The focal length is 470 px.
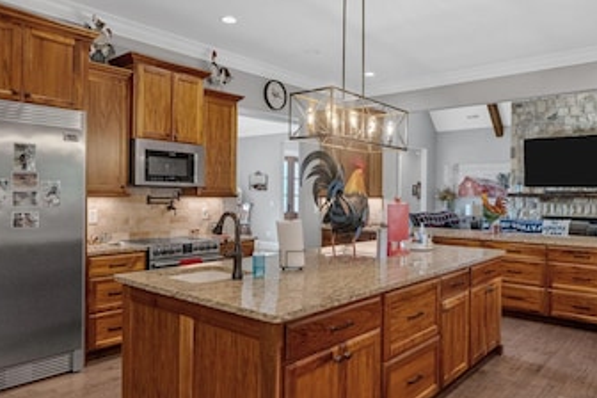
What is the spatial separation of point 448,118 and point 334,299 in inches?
414

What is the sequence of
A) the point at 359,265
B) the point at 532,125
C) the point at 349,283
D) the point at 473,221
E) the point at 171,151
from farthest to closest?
the point at 532,125 > the point at 473,221 > the point at 171,151 > the point at 359,265 > the point at 349,283

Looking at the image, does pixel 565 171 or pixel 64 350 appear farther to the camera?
pixel 565 171

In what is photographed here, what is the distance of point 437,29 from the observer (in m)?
4.40

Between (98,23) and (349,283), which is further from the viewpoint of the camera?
(98,23)

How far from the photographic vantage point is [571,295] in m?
4.51

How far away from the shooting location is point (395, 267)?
286 cm

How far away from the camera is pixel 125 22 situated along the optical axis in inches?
173

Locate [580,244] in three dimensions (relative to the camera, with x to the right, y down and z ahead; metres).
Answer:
(2.78, 0.45, 4.56)

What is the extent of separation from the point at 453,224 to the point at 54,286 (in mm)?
6434

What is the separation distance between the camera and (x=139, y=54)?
4.30 meters

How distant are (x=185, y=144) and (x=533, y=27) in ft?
11.3

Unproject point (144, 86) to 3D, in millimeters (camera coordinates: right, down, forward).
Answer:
(-1367, -1012, 4290)

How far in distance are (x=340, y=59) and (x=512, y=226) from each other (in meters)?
3.12

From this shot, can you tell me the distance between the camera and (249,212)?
1030cm

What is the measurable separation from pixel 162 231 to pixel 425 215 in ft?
15.2

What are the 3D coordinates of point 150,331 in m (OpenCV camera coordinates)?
(-0.72, 0.65, 2.36)

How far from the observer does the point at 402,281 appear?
8.04 ft

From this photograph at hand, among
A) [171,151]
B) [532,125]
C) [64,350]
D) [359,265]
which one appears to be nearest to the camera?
[359,265]

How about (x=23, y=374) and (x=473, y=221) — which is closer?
(x=23, y=374)

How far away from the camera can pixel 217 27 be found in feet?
14.8

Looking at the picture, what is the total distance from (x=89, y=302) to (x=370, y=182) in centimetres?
573

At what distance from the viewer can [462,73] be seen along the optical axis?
5.76 metres
